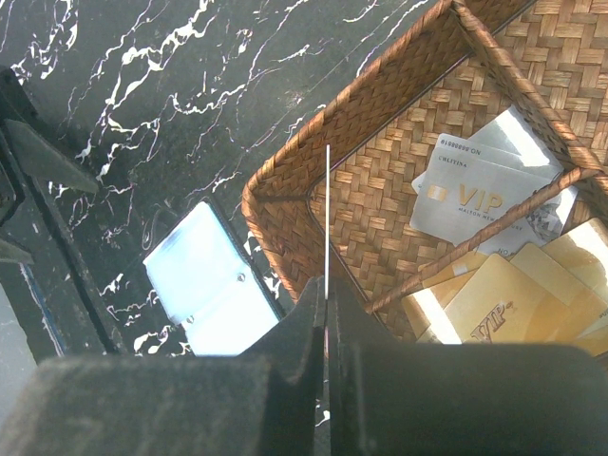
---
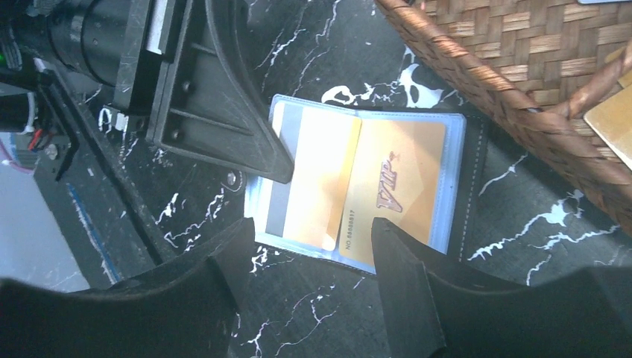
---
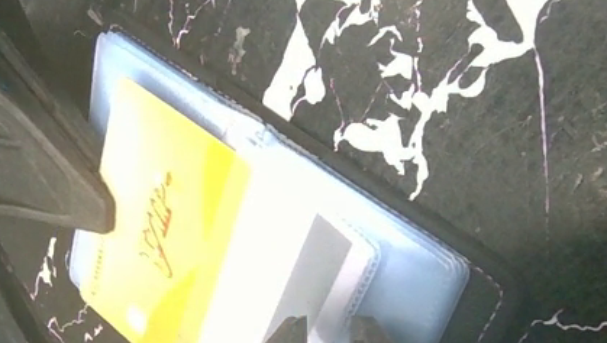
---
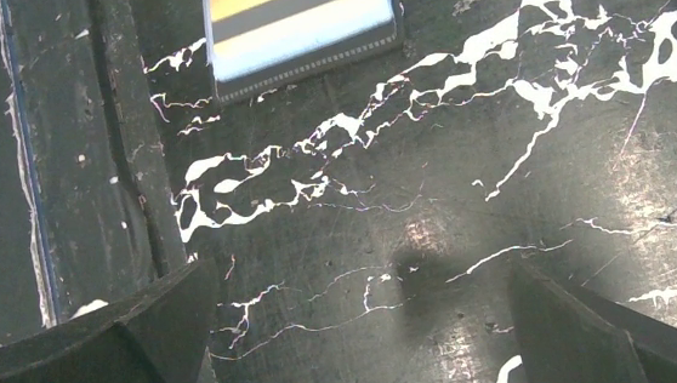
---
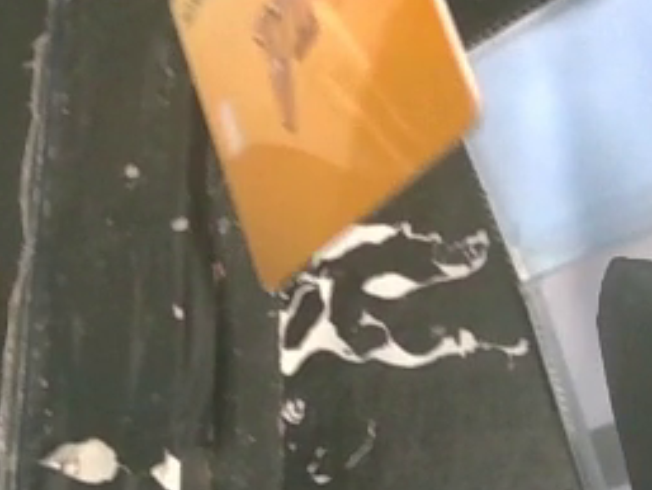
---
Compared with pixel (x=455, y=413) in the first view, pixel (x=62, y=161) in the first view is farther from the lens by 36 cm.
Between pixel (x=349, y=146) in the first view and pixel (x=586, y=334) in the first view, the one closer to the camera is pixel (x=586, y=334) in the first view.
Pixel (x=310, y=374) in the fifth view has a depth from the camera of 30 cm.
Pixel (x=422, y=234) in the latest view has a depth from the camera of 29 cm.
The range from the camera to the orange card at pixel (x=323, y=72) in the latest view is 13 cm.
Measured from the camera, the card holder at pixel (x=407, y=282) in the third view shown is 14 cm away.
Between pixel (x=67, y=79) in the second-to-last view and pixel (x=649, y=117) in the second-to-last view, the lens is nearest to pixel (x=649, y=117) in the second-to-last view.
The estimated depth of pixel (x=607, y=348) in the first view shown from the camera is 21 cm.
